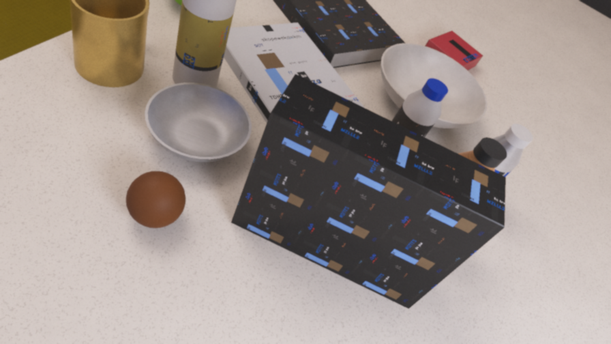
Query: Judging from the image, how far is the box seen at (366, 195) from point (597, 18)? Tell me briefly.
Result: 1220 millimetres
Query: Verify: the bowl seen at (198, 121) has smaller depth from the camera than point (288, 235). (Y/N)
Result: N.
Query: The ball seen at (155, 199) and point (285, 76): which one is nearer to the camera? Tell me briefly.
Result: The nearer one is the ball seen at (155, 199).
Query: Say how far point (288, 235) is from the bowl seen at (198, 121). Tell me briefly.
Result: About 194 millimetres, straight-line.
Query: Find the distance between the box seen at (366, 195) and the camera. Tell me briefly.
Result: 413 millimetres.
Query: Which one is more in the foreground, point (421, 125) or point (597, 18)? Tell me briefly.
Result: Point (421, 125) is the nearer one.
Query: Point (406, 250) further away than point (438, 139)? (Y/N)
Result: N.
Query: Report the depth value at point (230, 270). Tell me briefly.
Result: About 473 millimetres.
